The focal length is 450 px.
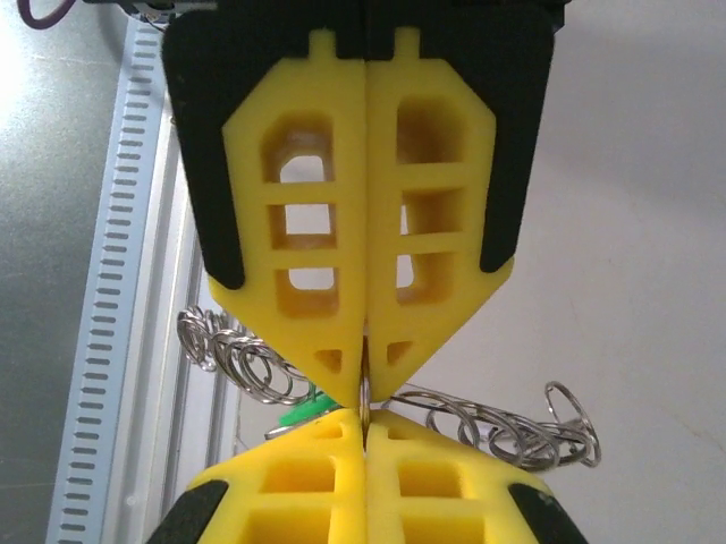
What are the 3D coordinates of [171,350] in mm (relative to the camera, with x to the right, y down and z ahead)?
(-144, 60, 339)

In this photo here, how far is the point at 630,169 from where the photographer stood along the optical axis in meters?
0.360

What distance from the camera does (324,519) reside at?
5.8 centimetres

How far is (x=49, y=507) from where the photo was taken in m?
0.325

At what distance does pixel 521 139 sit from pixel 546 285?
31.0 centimetres

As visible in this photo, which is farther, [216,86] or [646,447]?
[646,447]

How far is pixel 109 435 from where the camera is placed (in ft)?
1.087

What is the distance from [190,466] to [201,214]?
0.323 m

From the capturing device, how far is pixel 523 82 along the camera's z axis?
0.201 ft

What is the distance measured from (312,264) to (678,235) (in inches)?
15.28

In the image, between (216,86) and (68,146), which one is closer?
(216,86)

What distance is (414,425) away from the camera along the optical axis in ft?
0.268

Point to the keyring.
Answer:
(364, 392)

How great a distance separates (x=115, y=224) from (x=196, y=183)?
33.6 cm

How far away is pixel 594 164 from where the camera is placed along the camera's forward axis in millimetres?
360

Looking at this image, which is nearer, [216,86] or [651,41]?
[216,86]

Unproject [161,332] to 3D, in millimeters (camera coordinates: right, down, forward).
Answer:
(-153, 47, 340)

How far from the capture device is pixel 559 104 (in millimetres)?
365
